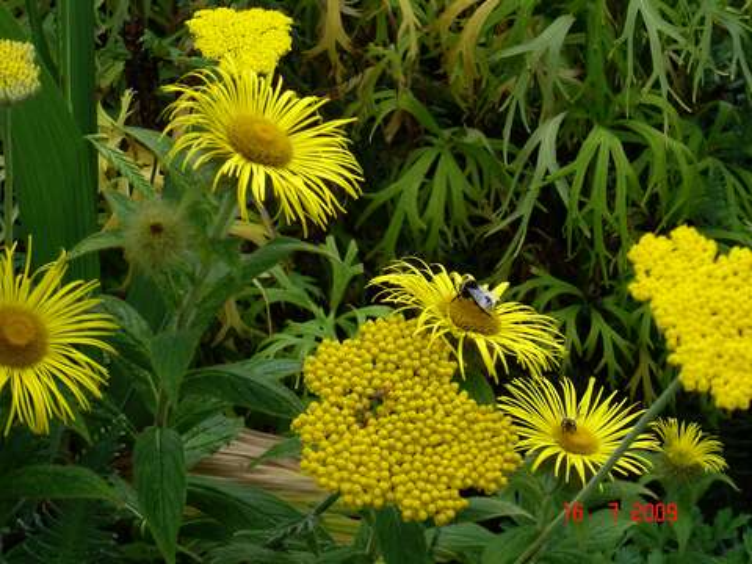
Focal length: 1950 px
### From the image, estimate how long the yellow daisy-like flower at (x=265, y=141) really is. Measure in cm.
The object referred to as the yellow daisy-like flower at (x=265, y=141) is roughly 8.7 cm long.

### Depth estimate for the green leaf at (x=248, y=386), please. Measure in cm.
The distance from the camera to the green leaf at (x=248, y=386) is 82.4 cm.

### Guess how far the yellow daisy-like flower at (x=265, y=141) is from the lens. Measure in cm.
The distance between the lens and the yellow daisy-like flower at (x=265, y=141) is 77.6 cm.

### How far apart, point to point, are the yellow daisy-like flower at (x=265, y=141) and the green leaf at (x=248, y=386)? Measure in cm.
distance from the yellow daisy-like flower at (x=265, y=141) to the green leaf at (x=248, y=386) is roughly 11.1 cm

